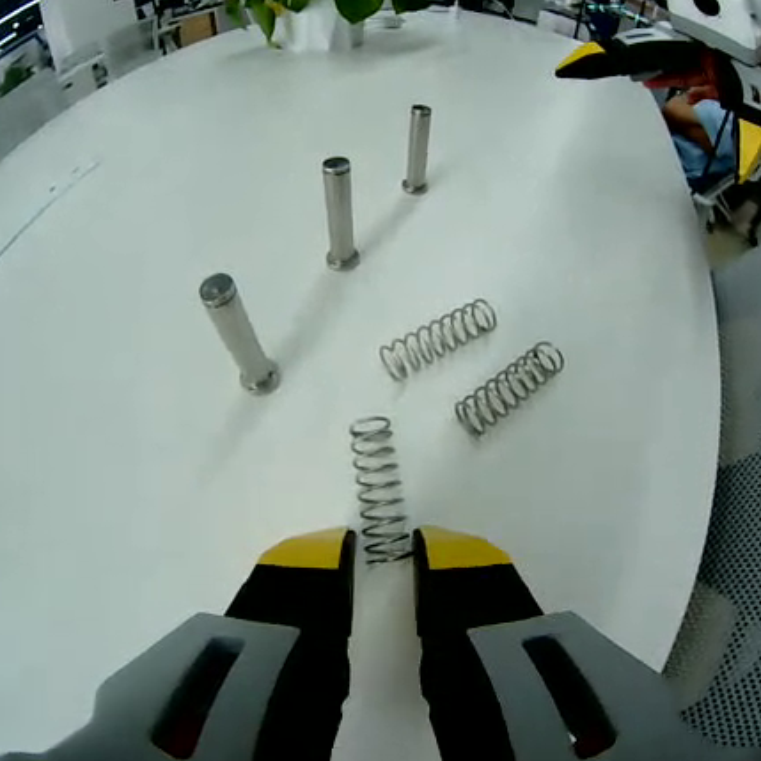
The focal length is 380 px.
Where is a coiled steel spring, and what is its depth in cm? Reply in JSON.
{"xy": [385, 538], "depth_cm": 12.3}
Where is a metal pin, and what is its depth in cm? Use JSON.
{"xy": [259, 369], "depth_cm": 14.3}
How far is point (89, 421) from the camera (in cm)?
14.2
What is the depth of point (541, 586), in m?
0.112
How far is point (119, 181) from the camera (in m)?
0.250
